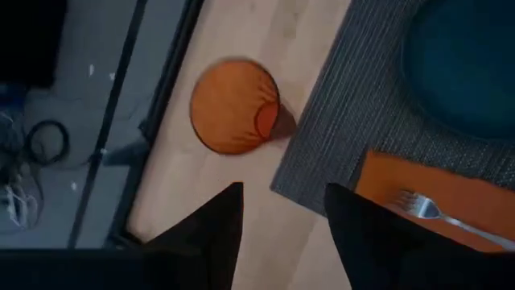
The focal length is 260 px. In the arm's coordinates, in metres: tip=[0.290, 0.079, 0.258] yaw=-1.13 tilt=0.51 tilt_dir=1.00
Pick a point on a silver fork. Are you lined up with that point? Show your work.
Silver fork: at (415, 204)
Going straight down, the gripper lands at: (322, 176)
Error right in the image: about 0.107 m
Error up in the image: about -0.031 m
Image right, in the arm's axes = (cos(yaw), sin(yaw)) = (cos(-1.13), sin(-1.13)) = (0.427, -0.904)
Image up, in the arm's axes = (-sin(yaw), cos(yaw)) = (0.904, 0.427)
Move = error right * image right + error up * image up = 0.107 * (0.427, -0.904) + (-0.031) * (0.904, 0.427) = (0.018, -0.110) m
New position = tip + move = (0.290, 0.079) + (0.018, -0.110) = (0.308, -0.031) m
Distance to move = sqrt(0.018^2 + (-0.110)^2) = 0.111 m
Lined up (within 0.02 m)? 0.111 >= 0.02, so no
